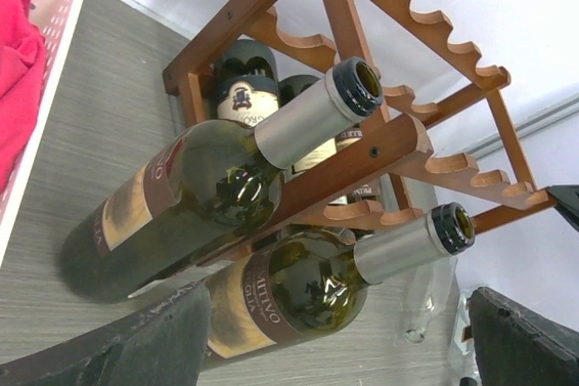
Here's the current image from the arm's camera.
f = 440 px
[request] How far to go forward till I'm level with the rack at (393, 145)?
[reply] Close to 158 millimetres.
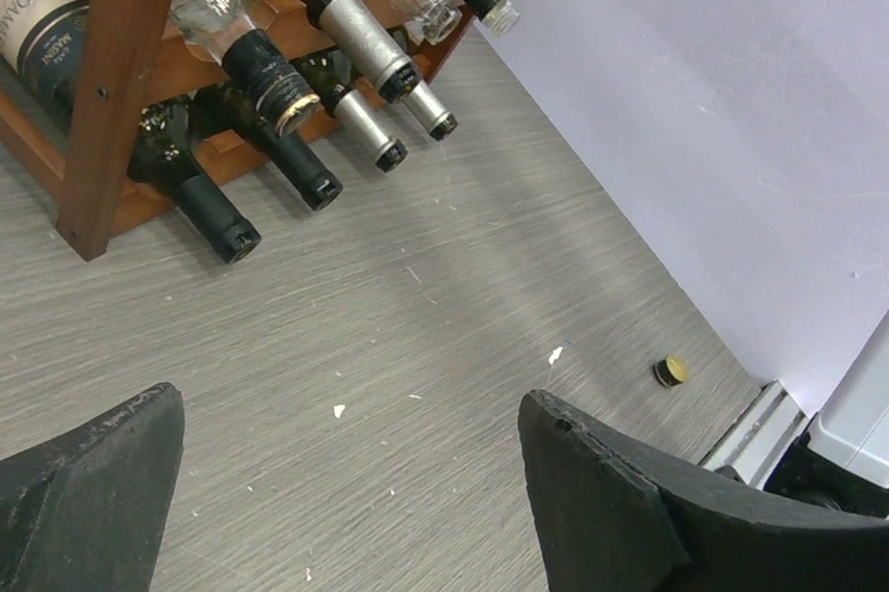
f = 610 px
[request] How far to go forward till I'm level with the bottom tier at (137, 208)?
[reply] Close to 221 millimetres.
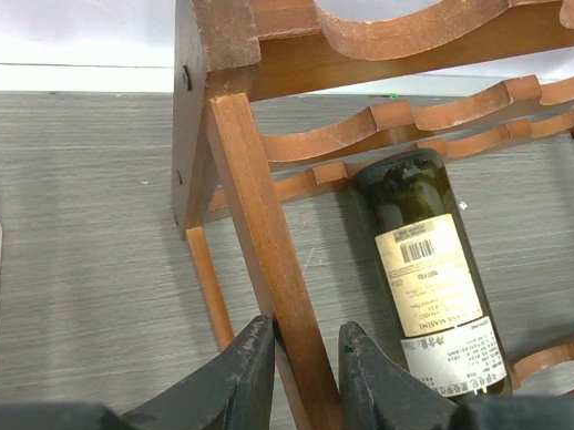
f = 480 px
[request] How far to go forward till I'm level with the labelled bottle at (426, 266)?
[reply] Close to 137 millimetres.
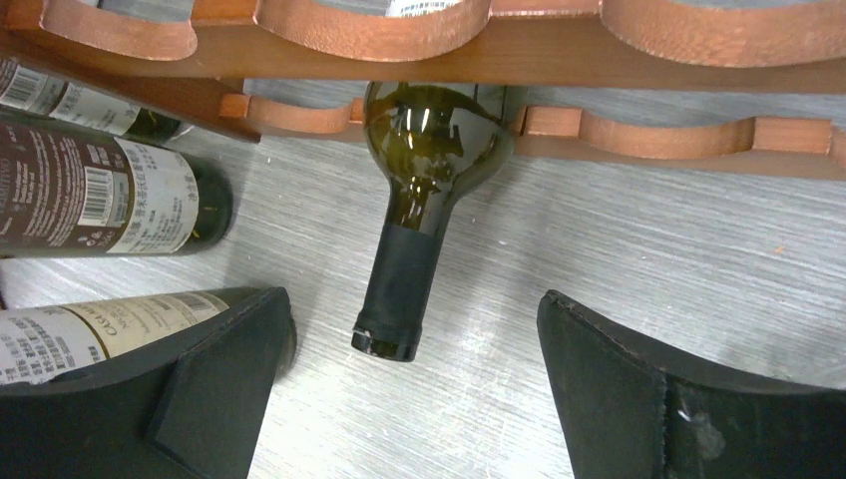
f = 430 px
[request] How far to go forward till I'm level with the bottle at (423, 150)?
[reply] Close to 68 millimetres.
